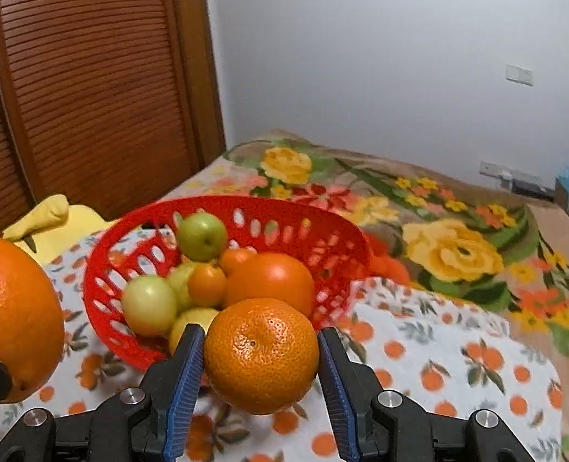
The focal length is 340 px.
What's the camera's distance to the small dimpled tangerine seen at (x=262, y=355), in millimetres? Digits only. 101
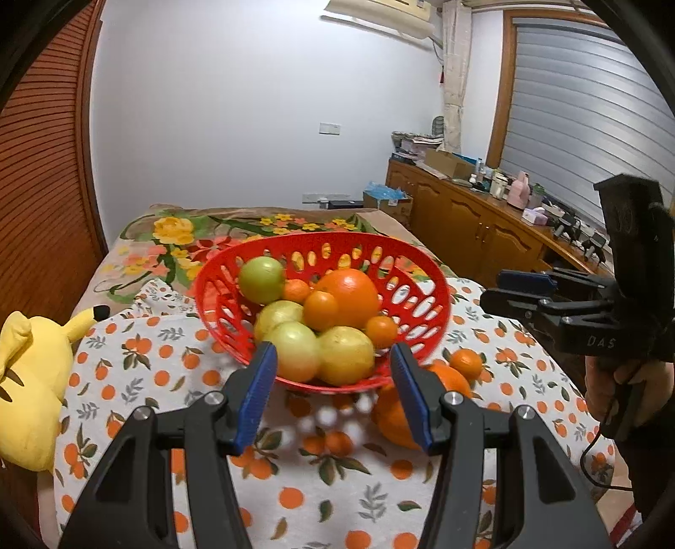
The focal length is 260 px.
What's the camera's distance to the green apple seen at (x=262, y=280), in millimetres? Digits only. 255
